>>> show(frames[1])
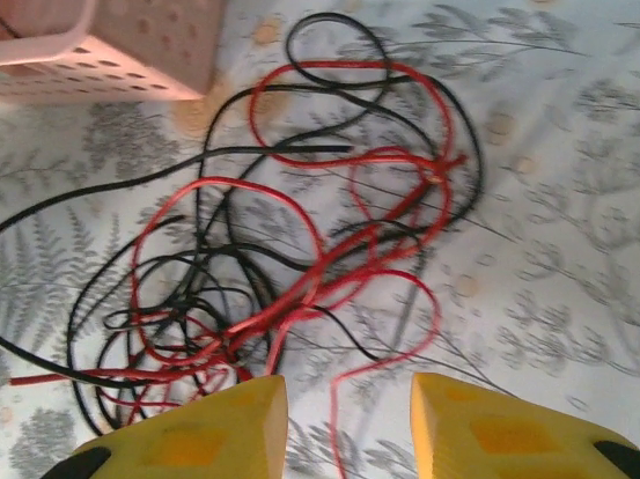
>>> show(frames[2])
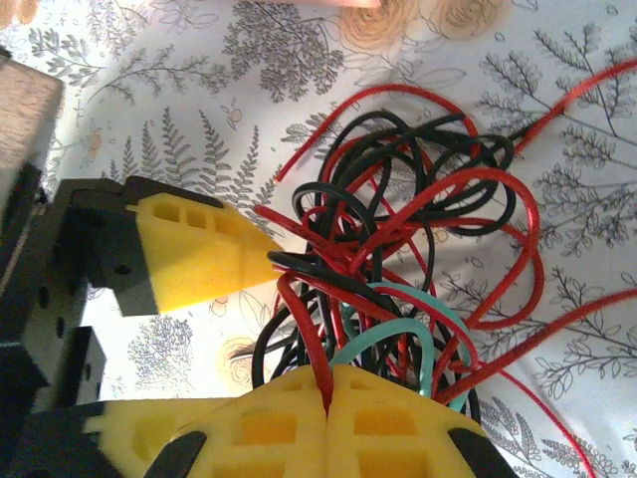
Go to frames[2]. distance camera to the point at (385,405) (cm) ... 7.1
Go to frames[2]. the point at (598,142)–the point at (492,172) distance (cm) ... 5.4
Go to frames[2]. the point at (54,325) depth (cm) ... 10.9
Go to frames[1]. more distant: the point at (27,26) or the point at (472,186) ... point at (27,26)
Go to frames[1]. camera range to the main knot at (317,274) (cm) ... 19.5
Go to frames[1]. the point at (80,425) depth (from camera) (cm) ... 26.5
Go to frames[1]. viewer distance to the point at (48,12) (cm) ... 31.6
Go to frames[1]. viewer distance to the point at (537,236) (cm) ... 17.4
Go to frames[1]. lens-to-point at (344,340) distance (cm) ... 20.4
